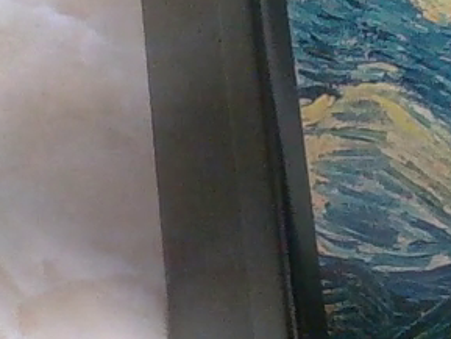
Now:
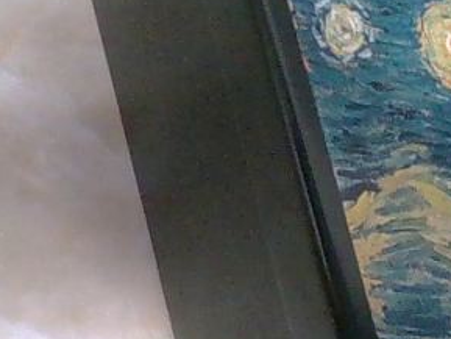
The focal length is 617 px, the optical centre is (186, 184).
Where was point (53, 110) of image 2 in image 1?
[135, 62]
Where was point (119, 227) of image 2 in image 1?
hidden
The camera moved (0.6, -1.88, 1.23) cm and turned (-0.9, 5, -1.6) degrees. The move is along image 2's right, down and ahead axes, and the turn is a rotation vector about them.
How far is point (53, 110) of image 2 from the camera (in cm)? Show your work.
In image 1: (135, 62)
Lens distortion: small
Without the rotation = (135, 62) rotated by (0.9, -5, 1.6) degrees = (84, 48)
Shift in y = 48 - 110 = -62 px
Pixels from centre = 48 - 184 = -136 px
Depth = (focal length * move down - pixels from centre * move ahead) / shift = (617 * (-1.88) - (-136) * 1.23) / (-62) = (-1159.96 - (-167.28)) / (-62) = -992.68 / (-62) = 16.0 cm
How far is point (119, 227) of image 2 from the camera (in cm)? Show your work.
In image 1: hidden, so can't triangulate
Depth ~ 16.5 cm
